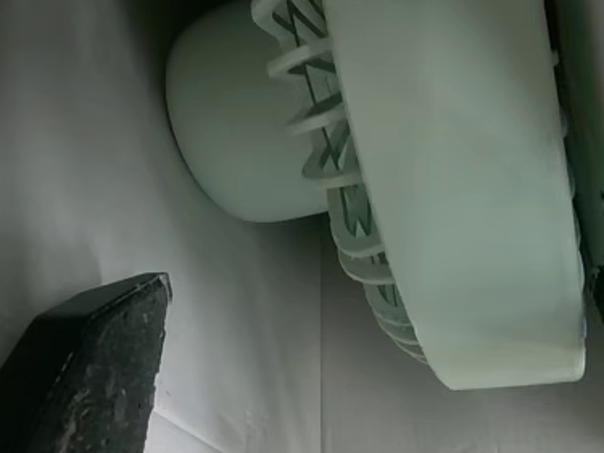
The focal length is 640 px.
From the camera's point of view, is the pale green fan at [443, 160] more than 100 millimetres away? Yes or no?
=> no
